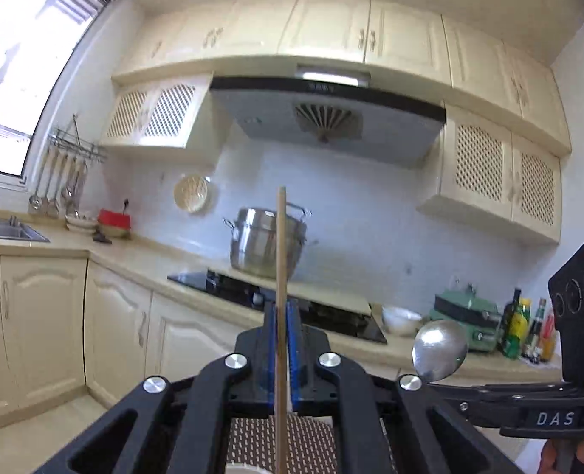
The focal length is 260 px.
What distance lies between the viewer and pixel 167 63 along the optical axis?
3.380 feet

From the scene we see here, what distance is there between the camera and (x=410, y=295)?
114.8cm

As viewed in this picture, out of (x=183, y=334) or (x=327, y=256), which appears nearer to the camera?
(x=183, y=334)

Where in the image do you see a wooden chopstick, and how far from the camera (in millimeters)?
(281, 249), 128 millimeters

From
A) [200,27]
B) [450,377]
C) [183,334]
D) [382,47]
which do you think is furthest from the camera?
[200,27]

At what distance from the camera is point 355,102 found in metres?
0.79

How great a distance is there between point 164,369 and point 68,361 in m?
0.55

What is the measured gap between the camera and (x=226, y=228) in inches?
52.97

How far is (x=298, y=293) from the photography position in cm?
83.6

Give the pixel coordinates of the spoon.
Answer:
(440, 351)

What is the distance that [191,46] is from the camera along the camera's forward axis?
1.01 metres

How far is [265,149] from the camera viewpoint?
1.34m

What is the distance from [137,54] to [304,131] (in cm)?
118.0

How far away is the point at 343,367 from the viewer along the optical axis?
7.3 centimetres

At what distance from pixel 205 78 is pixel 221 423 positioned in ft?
4.61

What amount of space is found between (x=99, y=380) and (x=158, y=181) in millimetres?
1185

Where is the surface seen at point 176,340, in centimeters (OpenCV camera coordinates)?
(-37.0, 33.5, 73.8)

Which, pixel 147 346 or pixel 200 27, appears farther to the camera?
pixel 200 27

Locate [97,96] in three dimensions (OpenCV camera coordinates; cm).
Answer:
(-116.0, -86.8, 108.6)
